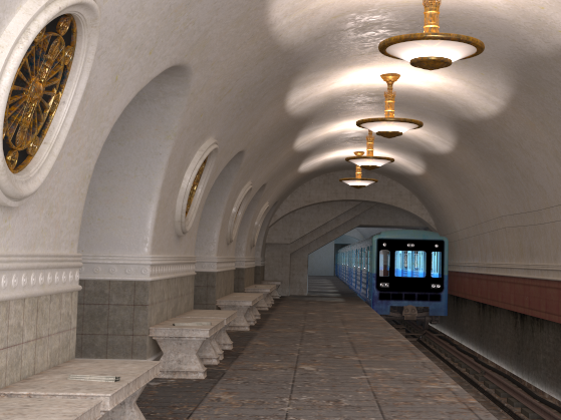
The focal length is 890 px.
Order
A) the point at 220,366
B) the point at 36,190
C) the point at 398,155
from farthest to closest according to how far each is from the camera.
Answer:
the point at 398,155 > the point at 220,366 > the point at 36,190

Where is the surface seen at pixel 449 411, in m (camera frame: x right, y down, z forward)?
(1.39, 1.66, 7.33)

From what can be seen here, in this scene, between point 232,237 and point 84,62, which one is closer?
point 84,62

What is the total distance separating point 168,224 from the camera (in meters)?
9.90

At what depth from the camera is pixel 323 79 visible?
500 inches

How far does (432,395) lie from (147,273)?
3.05 metres

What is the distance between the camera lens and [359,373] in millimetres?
9692

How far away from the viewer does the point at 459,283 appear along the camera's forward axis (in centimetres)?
2410

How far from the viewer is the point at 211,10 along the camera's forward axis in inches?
277

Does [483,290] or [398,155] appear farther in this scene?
[398,155]

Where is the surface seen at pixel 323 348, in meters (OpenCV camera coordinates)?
(0.60, 1.91, 12.33)

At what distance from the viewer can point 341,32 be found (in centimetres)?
1029

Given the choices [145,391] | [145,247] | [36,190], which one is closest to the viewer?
[36,190]

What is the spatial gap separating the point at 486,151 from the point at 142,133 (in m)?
8.82

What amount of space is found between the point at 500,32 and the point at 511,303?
8800 mm

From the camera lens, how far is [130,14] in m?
5.67

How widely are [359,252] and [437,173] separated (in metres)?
11.6

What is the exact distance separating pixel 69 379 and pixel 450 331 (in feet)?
72.2

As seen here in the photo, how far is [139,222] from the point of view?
357 inches

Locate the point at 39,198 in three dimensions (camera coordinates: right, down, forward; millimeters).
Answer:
(-1419, -67, 5350)

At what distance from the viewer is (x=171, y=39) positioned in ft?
22.1

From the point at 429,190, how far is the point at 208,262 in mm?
11029

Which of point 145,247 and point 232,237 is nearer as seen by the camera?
point 145,247
